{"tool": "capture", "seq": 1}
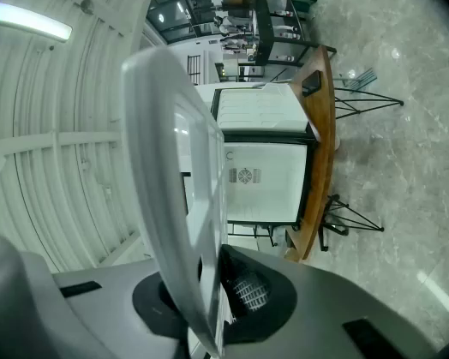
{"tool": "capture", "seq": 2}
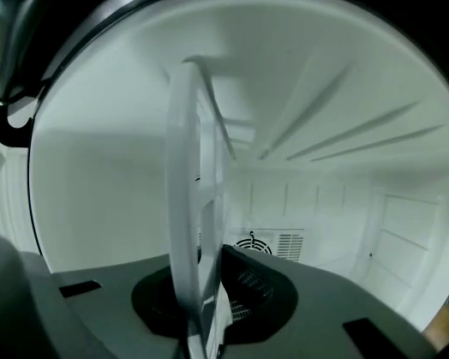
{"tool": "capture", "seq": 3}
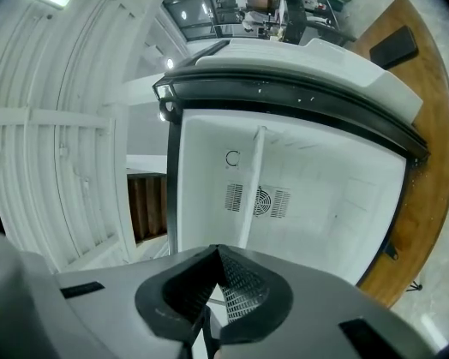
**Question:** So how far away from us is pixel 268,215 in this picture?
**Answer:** 15.2 in.

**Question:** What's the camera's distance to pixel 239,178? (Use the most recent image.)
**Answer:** 15.1 in.

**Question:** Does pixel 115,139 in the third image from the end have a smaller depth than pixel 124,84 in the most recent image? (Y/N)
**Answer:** N.

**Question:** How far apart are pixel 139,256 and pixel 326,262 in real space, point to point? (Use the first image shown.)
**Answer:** 112.2 in.

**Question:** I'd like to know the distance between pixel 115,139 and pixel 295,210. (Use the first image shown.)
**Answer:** 85.3 in.

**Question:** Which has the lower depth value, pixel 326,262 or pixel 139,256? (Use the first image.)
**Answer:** Pixel 326,262.

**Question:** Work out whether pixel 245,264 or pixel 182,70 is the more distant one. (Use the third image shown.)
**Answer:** Pixel 182,70.

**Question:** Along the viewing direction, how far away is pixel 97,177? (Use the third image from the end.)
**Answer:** 49.7 in.

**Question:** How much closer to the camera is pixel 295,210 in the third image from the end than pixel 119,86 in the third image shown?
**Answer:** 18.7 in.

